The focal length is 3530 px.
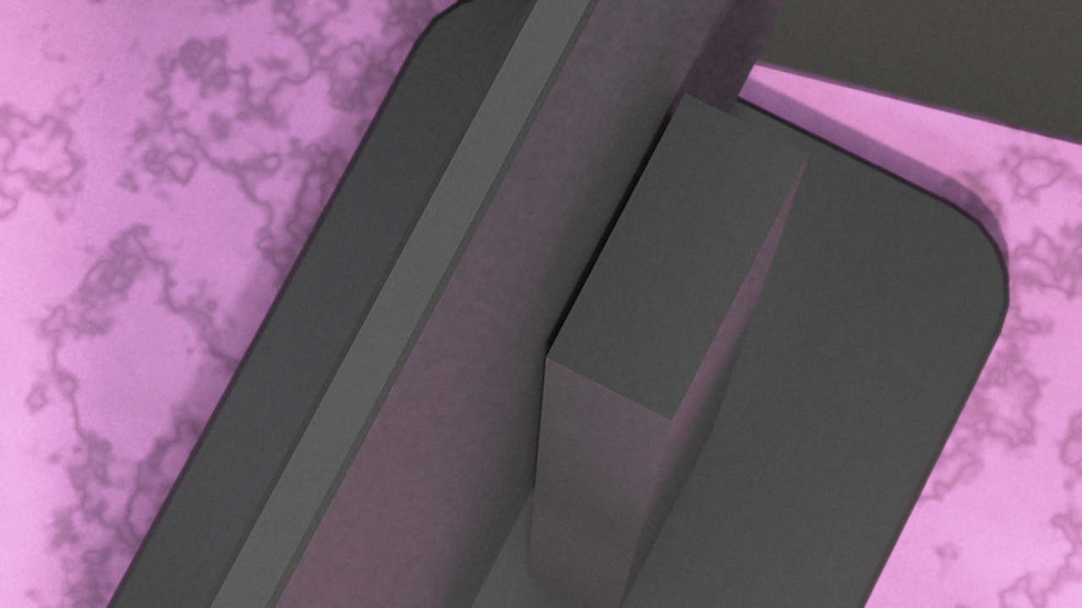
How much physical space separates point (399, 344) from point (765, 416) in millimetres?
461

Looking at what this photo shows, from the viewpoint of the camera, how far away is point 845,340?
0.906 m

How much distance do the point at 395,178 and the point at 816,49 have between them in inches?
23.37

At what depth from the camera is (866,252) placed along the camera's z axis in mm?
911

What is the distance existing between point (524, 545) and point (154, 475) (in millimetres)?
97

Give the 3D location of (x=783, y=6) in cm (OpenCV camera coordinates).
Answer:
(5.5, -6.8, 80.2)

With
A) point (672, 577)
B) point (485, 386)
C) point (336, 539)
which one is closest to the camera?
point (336, 539)

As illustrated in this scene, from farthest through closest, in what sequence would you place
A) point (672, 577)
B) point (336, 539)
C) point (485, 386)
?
point (672, 577), point (485, 386), point (336, 539)

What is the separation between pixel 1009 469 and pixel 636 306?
0.301 meters

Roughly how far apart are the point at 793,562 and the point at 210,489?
0.487 ft

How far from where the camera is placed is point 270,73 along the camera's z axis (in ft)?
3.048

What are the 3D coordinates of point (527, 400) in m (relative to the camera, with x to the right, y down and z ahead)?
(-0.002, 0.018, 0.655)

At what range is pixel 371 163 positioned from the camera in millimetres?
914

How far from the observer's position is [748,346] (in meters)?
0.905

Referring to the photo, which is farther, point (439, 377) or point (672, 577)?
point (672, 577)

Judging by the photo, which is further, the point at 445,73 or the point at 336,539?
the point at 445,73

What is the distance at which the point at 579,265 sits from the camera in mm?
620

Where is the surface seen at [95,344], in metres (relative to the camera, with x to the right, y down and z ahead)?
(-0.115, 0.011, 0.912)

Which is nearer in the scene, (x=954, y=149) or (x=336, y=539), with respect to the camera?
(x=336, y=539)

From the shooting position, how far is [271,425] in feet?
2.947

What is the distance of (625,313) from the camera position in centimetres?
62.9

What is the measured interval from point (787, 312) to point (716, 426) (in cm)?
3.5

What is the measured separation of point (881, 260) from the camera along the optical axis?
91.0 centimetres
